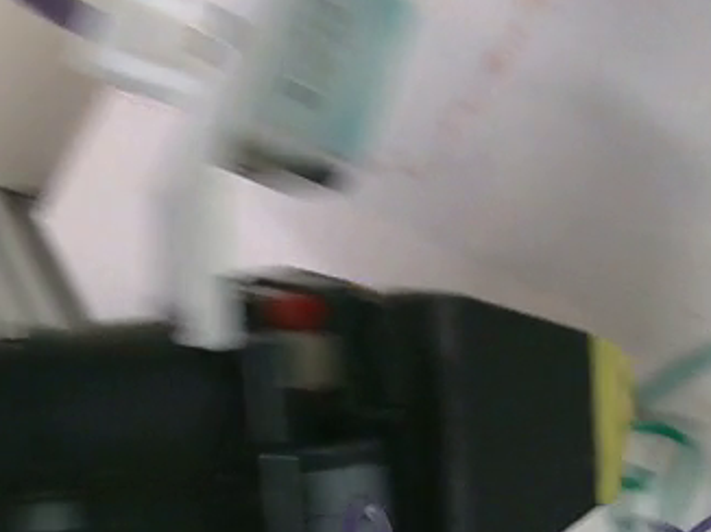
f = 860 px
Q1. How much farther off is the spot at pixel <709, 73> than the spot at pixel <304, 395>?
A1. The spot at pixel <709, 73> is farther by 3.8 in.

Q2. Could you figure out which of the spot at pixel <55, 247> and the spot at pixel <480, 341> is farther away?
A2. The spot at pixel <55, 247> is deeper.

Q3. Can you tell me which is farther away, the spot at pixel <583, 173> or the spot at pixel <561, 432>?
A3. The spot at pixel <583, 173> is farther.

Q4. I want to know how far the spot at pixel <387, 469> is from the camera.
A4. Around 5.6 in.

Q5. Determine the distance from the spot at pixel <561, 432> to the spot at pixel <709, 73>.
A5. Close to 4.9 in.

